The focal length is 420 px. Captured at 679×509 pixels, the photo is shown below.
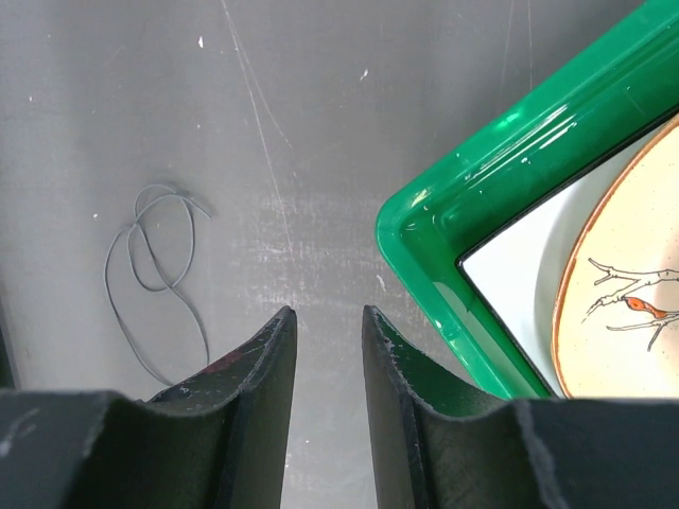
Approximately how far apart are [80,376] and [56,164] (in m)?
0.188

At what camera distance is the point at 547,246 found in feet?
0.649

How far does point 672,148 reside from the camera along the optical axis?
160 millimetres

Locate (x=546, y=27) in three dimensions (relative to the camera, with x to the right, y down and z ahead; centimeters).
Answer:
(10.0, -11.1, 19.8)

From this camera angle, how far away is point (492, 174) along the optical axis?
0.707 feet

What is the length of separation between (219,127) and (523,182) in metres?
0.189

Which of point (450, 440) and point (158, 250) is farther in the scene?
point (158, 250)

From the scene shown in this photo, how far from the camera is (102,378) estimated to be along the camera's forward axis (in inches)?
14.30

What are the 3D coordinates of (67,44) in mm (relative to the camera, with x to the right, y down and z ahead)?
(-200, -158, 303)

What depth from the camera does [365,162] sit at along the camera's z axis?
0.242m

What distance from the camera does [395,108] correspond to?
0.756 feet

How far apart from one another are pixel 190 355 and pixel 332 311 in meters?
0.129

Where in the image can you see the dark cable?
(159, 265)

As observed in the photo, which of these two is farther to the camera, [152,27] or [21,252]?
[21,252]

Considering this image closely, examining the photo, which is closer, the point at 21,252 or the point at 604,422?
the point at 604,422

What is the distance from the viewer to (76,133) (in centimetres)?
31.7

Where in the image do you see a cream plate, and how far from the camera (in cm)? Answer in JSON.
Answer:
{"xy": [621, 297], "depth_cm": 18.6}

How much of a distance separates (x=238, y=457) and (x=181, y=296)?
0.899ft

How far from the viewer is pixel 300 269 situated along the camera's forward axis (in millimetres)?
272
